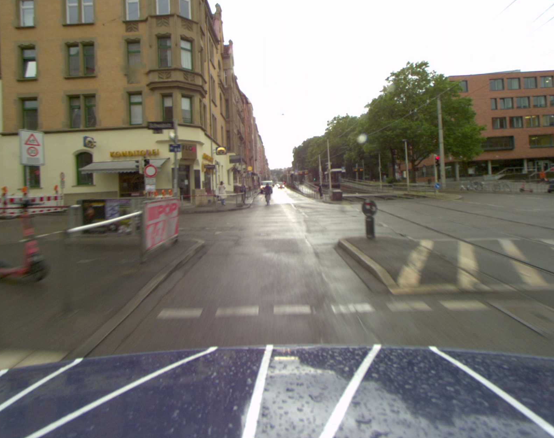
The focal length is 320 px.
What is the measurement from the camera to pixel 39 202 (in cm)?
1646

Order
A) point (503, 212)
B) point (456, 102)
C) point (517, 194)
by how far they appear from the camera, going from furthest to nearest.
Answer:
point (456, 102), point (517, 194), point (503, 212)

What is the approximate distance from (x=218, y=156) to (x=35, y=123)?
44.2 ft

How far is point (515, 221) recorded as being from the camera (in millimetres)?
12615

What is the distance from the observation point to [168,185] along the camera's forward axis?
65.6ft

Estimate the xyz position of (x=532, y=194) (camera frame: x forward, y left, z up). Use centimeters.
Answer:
(2788, -2200, 221)

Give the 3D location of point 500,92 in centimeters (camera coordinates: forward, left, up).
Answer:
(5193, -3714, 2108)

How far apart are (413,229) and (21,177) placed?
2322 centimetres

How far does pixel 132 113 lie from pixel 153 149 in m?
2.88

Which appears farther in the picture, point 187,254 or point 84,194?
point 84,194

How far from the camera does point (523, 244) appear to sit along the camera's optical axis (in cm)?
858

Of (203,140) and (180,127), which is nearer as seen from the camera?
(180,127)

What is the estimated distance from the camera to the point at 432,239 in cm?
985

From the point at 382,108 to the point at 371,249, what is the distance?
40.0 m

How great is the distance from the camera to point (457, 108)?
39293mm

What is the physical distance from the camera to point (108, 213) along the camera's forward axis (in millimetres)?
7538

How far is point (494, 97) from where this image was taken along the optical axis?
52.0m

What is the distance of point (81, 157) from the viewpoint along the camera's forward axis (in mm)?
22695

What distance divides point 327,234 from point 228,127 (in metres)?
24.7

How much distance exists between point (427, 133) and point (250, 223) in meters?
34.7

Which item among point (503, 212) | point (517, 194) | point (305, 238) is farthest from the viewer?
point (517, 194)

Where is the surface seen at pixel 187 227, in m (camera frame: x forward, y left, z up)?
(12.55, 3.58, -0.31)

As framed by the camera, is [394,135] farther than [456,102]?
No
